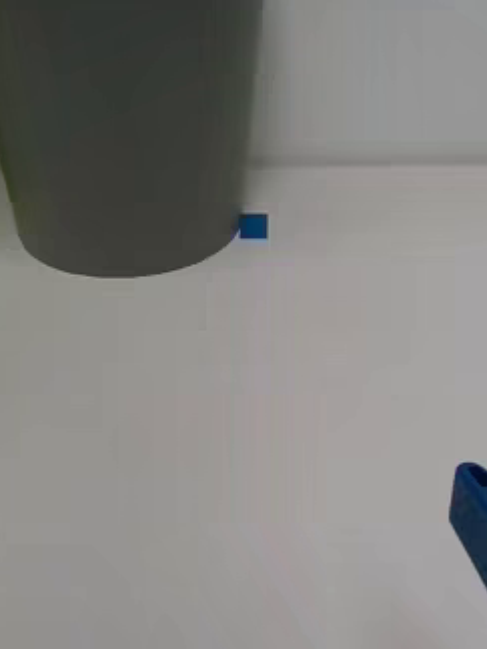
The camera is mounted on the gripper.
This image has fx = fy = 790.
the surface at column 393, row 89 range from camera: 599 mm
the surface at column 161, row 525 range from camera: 334 mm
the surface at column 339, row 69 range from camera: 592 mm
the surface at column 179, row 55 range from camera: 419 mm
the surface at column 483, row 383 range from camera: 402 mm
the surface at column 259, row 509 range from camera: 339 mm
